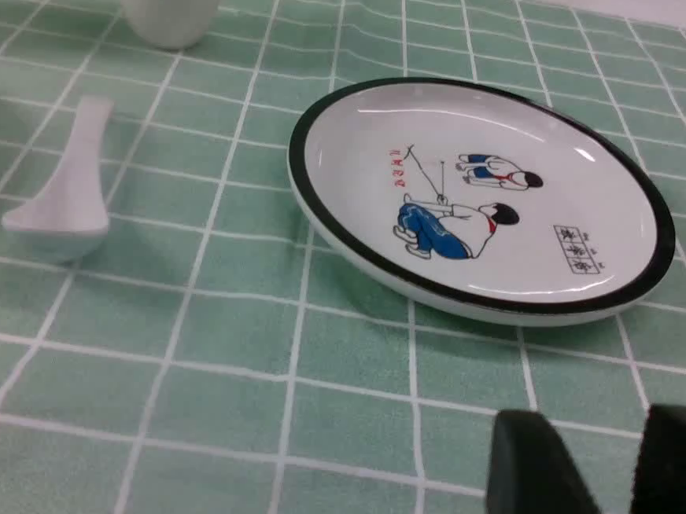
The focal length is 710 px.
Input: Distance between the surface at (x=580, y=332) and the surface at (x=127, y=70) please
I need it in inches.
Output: 11.6
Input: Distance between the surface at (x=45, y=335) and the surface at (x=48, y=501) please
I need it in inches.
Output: 2.8
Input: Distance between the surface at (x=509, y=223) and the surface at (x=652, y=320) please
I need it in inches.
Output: 3.2
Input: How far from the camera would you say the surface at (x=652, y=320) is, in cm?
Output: 33.7
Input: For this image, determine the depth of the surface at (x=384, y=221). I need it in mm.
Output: 351
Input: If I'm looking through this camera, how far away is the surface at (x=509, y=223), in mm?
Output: 367
